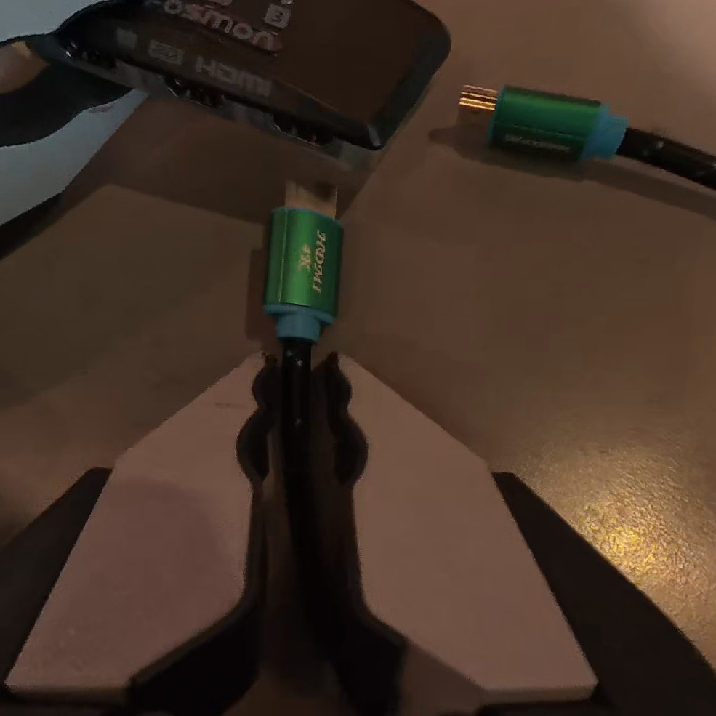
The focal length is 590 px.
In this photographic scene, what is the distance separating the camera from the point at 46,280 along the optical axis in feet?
0.543

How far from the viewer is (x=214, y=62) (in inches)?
5.18

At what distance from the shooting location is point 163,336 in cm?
16.0

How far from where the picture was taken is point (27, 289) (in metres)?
0.164

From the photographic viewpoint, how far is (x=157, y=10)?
0.132 m

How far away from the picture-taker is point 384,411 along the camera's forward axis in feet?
0.364

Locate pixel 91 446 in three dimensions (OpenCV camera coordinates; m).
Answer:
(-0.072, 0.025, 0.149)

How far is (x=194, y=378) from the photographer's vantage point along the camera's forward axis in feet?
0.512

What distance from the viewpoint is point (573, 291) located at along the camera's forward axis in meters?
0.165

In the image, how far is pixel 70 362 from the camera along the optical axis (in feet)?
0.516
